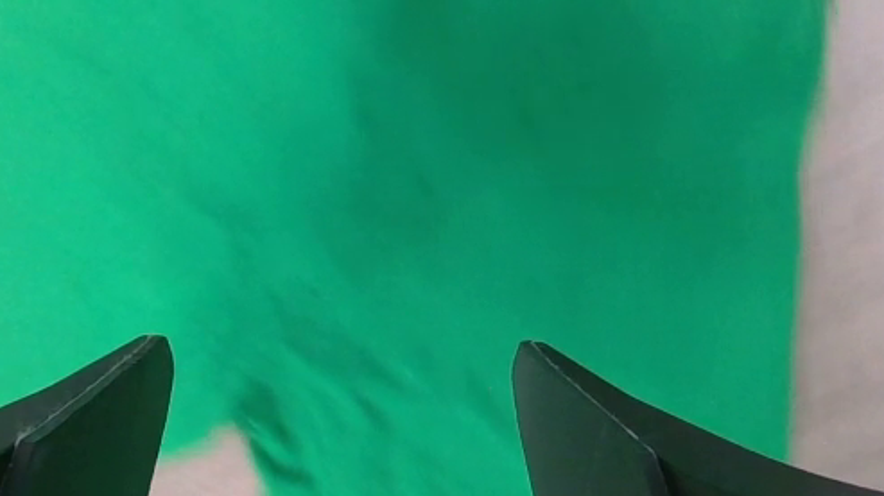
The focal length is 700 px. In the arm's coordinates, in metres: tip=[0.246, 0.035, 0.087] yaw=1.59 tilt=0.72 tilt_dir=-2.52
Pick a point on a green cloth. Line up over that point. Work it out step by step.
Green cloth: pixel (354, 119)
Where the gripper would land: (450, 268)
Error right in the picture ≈ -0.030 m
Error up in the picture ≈ 0.043 m
Picture right, in the arm's axes = (cos(yaw), sin(yaw)) = (cos(1.59), sin(1.59)) = (-0.019, 1.000)
Picture up, in the arm's axes = (-sin(yaw), cos(yaw)) = (-1.000, -0.019)
Move = error right × picture right + error up × picture up = -0.030 × (-0.019, 1.000) + 0.043 × (-1.000, -0.019) = (-0.042, -0.031) m
Goal = tip + move = (0.246, 0.035) + (-0.042, -0.031) = (0.204, 0.004) m
Length of the move = √((-0.042)² + (-0.031)²) = 0.052 m
Lined up before the move (within 0.02 m)? 0.052 ≥ 0.02, so no
